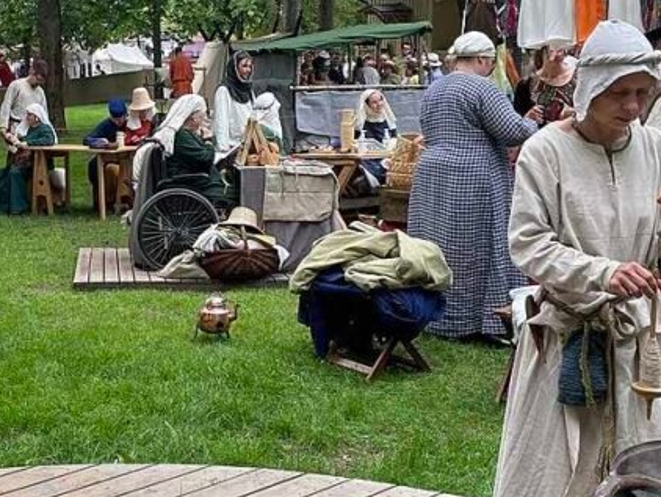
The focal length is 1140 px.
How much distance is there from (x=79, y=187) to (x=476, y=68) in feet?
29.7

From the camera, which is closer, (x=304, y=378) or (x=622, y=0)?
(x=304, y=378)

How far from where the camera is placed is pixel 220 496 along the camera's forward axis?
14.3 feet

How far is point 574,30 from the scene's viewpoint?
34.3 ft

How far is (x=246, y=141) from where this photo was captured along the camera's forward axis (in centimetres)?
1015

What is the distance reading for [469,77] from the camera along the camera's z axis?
23.4ft

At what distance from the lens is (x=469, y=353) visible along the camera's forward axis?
23.3 feet

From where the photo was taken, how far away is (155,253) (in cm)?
944

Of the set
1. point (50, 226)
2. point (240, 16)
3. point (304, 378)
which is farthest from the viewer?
point (240, 16)

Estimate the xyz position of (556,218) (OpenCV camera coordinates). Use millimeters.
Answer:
(655, -93, 3509)

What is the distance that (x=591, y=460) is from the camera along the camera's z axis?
3.60 meters

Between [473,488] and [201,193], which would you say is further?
[201,193]

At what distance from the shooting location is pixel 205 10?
24.6m

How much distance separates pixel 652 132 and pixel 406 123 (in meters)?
11.9

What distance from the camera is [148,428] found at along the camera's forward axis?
5.33 metres

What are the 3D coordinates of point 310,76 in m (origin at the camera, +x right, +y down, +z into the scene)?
(-0.40, -3.47, 22.92)

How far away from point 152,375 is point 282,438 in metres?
1.13

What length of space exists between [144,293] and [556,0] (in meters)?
4.64

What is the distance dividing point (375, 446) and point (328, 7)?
2149 centimetres

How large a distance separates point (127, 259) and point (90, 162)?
12.0 ft

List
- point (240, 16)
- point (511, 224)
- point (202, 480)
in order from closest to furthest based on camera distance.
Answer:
point (511, 224) < point (202, 480) < point (240, 16)

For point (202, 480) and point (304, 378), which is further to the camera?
point (304, 378)

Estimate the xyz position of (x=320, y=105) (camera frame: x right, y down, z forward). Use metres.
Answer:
(-0.15, -2.00, 16.02)
